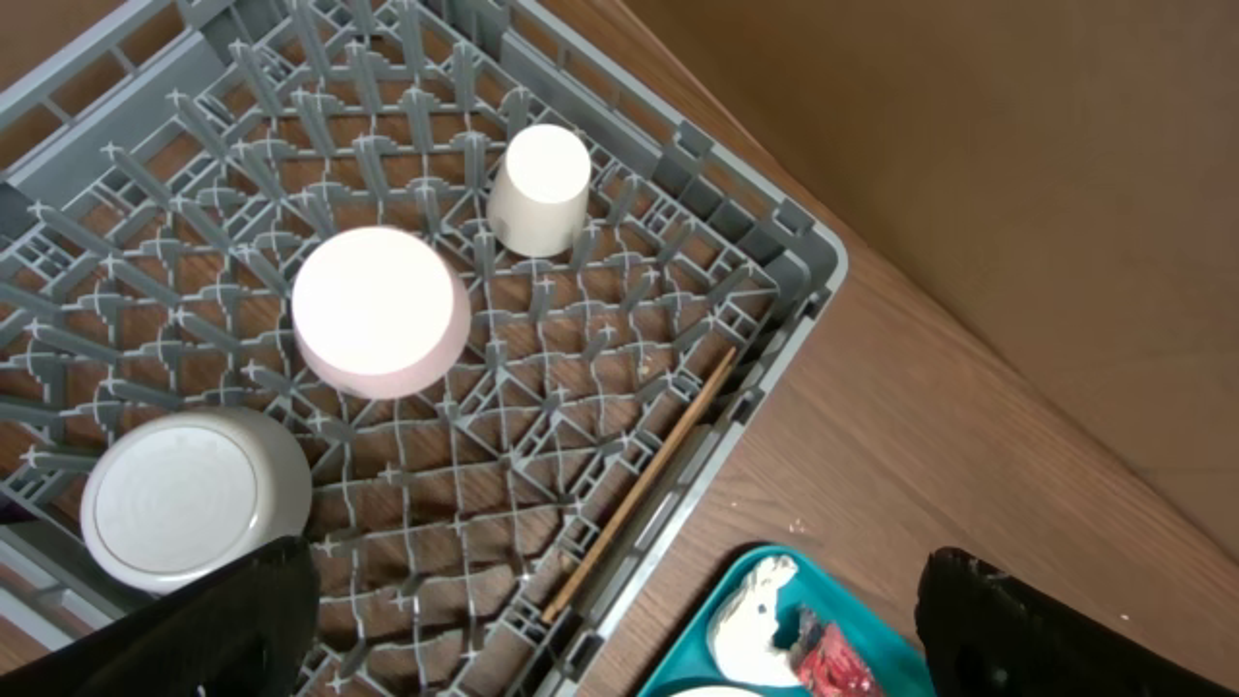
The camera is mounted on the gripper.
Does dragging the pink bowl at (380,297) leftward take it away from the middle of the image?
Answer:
yes
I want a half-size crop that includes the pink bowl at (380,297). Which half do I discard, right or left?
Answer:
right
